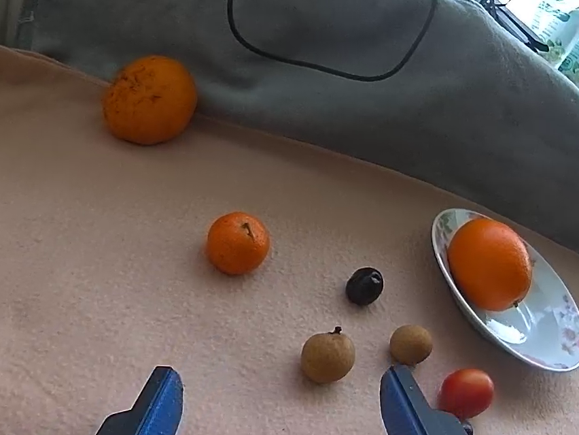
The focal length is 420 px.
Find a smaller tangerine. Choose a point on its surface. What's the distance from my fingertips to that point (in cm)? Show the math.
Where the fingertips would meet: pixel (283, 375), depth ≈ 13.1 cm
Smaller tangerine: pixel (236, 245), depth ≈ 23.3 cm
Forward = object depth - fingertip depth = 23.3 - 13.1 = 10.2 cm
Right of the fingertips ≈ -2.6 cm
Down from the fingertips ≈ -4.6 cm
Total distance = √(forward² + right² + down²) = √(10.2² + (-2.6)² + (-4.6)²) = 11.5 cm
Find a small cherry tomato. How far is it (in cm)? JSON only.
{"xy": [467, 392], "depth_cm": 22.0}
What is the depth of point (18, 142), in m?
0.249
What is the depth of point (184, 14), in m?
0.287
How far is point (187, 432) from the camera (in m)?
0.168
